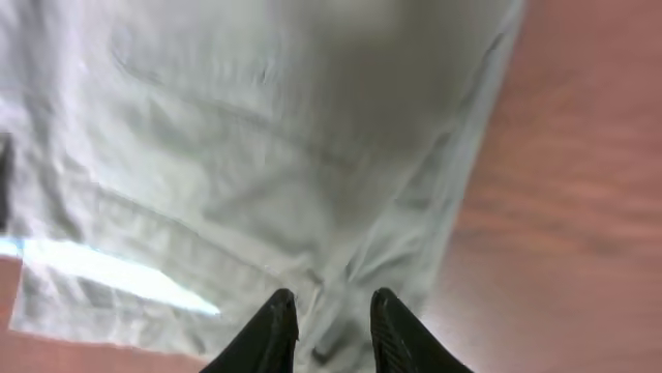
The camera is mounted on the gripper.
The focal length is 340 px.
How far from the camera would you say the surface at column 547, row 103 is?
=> 17.6 cm
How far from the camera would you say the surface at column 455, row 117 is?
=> 18.2 cm
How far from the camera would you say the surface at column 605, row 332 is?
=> 18.3 cm
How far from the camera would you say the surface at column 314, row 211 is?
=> 19.5 cm
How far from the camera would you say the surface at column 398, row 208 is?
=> 19.1 cm
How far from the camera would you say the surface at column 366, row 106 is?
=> 18.7 cm
